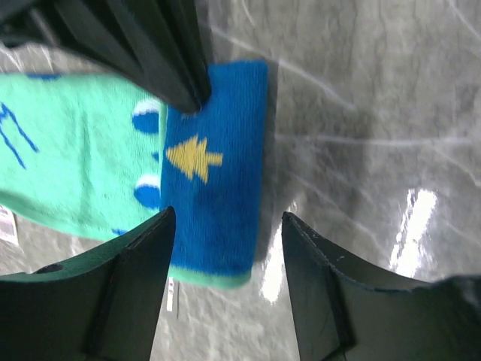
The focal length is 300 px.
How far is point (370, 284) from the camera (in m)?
0.062
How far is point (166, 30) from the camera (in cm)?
13.9
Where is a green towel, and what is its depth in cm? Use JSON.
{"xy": [83, 135], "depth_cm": 22.7}
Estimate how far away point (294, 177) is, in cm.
17.7
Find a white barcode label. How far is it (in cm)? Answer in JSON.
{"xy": [12, 237], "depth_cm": 28.9}
